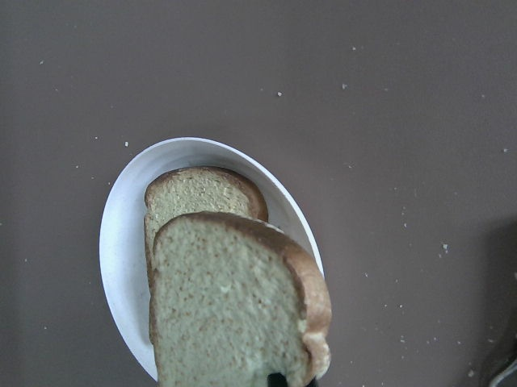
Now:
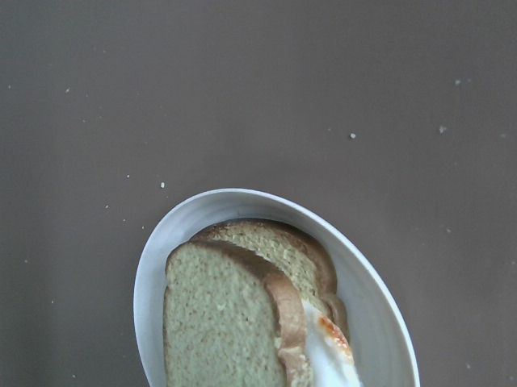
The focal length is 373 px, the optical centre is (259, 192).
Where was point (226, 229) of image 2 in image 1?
[178, 174]
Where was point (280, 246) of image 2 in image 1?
[221, 185]
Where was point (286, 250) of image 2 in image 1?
[225, 188]
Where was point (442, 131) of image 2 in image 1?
[344, 87]
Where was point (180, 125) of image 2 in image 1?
[142, 90]
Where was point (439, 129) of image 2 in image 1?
[342, 86]
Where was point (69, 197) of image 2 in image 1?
[41, 160]
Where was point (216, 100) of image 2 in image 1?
[172, 67]
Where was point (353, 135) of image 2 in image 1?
[280, 94]
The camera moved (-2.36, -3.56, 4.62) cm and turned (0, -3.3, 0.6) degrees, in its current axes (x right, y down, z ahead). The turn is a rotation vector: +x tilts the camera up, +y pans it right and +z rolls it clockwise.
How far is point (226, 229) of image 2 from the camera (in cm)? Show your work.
In image 1: (178, 174)
Lens distortion: small
Corrected for the turn = (178, 174) rotated by (0, 3.3, -0.6) degrees = (200, 175)
Shift in y = 175 − 229 = -54 px
Pixels from centre = 175 − 192 = -17 px
Depth = (focal length × move down − pixels from centre × move ahead) ÷ shift = (373 × (-3.56) − (-17) × 4.62) ÷ (-54) = (-1327.88 − (-78.54)) ÷ (-54) = -1249.34 ÷ (-54) = 23.1 cm
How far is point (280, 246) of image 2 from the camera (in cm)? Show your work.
In image 1: (221, 185)
Lens distortion: small
Corrected for the turn = (221, 185) rotated by (0, 3.3, -0.6) degrees = (243, 185)
Shift in y = 185 − 246 = -61 px
Pixels from centre = 185 − 192 = -7 px
Depth = (focal length × move down − pixels from centre × move ahead) ÷ shift = (373 × (-3.56) − (-7) × 4.62) ÷ (-61) = (-1327.88 − (-32.34)) ÷ (-61) = -1295.54 ÷ (-61) = 21.2 cm
